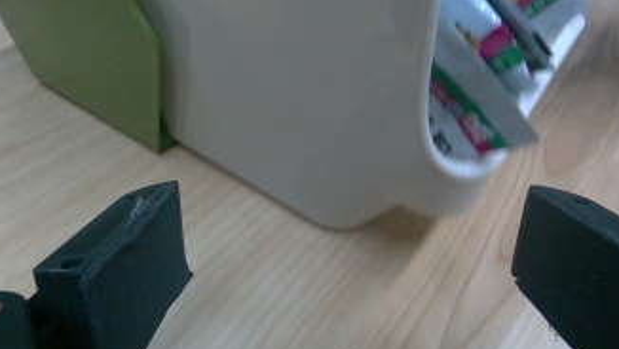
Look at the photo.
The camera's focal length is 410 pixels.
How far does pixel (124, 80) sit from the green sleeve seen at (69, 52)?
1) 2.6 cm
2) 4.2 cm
2)

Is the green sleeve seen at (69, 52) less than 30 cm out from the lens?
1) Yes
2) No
1)

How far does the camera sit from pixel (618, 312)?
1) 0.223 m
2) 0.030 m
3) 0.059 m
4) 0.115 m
3)

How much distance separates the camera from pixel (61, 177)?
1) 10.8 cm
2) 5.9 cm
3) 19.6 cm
3)

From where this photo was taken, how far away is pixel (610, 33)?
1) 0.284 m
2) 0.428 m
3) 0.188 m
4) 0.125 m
1)

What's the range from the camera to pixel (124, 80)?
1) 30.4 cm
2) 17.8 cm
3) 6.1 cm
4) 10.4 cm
2)

